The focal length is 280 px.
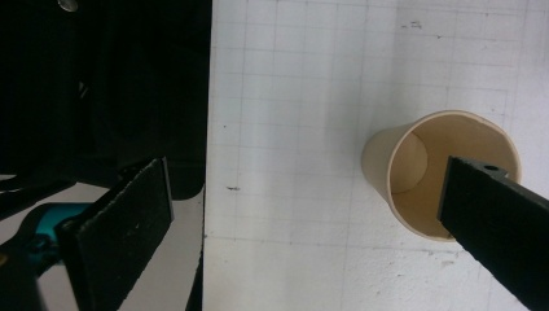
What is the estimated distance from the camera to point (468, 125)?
16.1cm

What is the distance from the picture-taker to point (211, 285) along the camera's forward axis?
243 mm

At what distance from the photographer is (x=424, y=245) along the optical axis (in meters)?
0.24

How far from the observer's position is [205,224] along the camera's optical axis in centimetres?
23.9

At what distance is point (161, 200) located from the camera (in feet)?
0.30

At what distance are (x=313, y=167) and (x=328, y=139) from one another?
0.03 metres

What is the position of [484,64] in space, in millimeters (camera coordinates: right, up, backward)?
(169, 73, -224)

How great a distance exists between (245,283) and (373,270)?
4.37 inches

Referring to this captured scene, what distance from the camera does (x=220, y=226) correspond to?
0.784ft

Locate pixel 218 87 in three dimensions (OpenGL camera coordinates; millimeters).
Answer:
(-46, 56, -231)

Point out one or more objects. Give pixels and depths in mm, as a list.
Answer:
- cup (416, 185): 231 mm

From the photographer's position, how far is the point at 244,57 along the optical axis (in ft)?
0.75

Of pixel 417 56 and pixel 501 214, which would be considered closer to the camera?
pixel 501 214

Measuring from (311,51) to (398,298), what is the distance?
224 millimetres

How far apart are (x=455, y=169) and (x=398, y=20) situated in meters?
0.18

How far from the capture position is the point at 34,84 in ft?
1.01

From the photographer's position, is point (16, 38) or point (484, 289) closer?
point (484, 289)

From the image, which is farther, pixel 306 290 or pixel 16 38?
pixel 16 38
